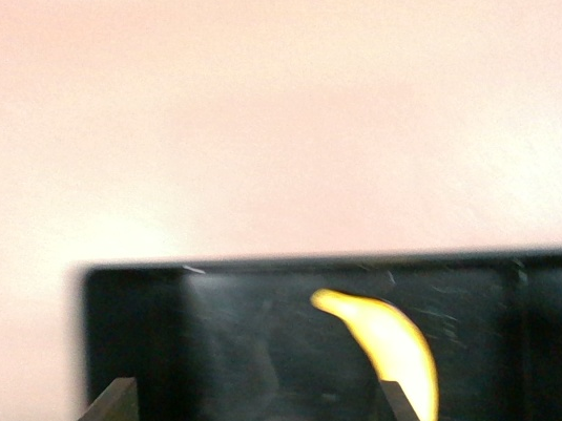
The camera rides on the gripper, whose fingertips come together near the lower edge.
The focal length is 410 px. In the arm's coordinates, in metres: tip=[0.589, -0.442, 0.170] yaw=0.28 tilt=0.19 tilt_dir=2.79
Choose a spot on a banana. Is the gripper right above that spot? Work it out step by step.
Banana: at (394, 359)
Going straight down, the gripper lands at: (303, 328)
Gap right in the picture ≈ 0.069 m
Gap up in the picture ≈ -0.019 m
Picture right, in the arm's axes = (cos(yaw), sin(yaw)) = (cos(0.28), sin(0.28)) = (0.961, 0.276)
Picture up, in the arm's axes = (-sin(yaw), cos(yaw)) = (-0.276, 0.961)
Move = gap right · picture right + gap up · picture up = 0.069 · (0.961, 0.276) + (-0.019) · (-0.276, 0.961) = (0.072, 0.001) m
Goal = tip + move = (0.589, -0.442) + (0.072, 0.001) = (0.661, -0.441) m
Distance to move = √(0.072² + 0.001²) = 0.072 m
Lined up (within 0.02 m)? 0.072 ≥ 0.02, so no
